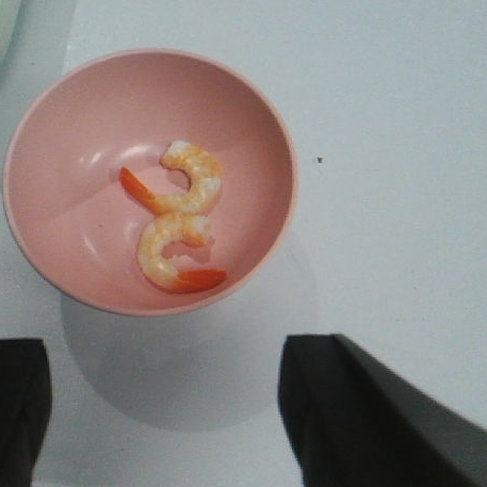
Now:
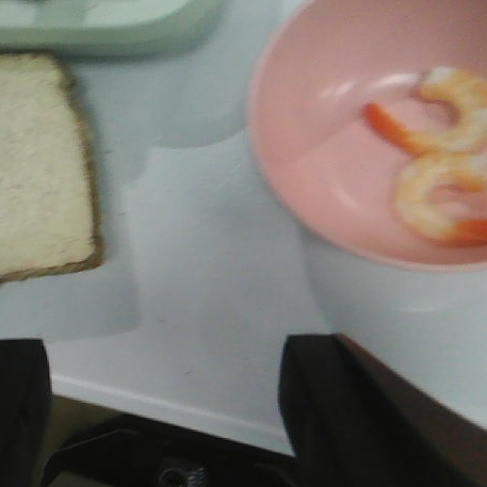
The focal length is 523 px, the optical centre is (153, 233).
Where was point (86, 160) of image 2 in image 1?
out of view
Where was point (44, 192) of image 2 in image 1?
out of view
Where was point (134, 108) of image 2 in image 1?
out of view
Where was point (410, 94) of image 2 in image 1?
[158, 162]
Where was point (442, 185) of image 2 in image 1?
[175, 241]
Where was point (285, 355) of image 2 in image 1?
on the gripper
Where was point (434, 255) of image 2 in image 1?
[163, 303]
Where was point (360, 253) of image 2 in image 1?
[88, 301]
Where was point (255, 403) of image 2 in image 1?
hidden
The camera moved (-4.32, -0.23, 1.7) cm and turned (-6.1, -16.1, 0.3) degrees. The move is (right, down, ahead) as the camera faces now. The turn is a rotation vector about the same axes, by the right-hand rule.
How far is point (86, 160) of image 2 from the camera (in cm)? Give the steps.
Match in image 1: out of view, so can't triangulate
Depth by eye: about 27.9 cm
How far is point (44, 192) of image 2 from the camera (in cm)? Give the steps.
Match in image 1: out of view, so can't triangulate
Depth by eye: about 27.9 cm
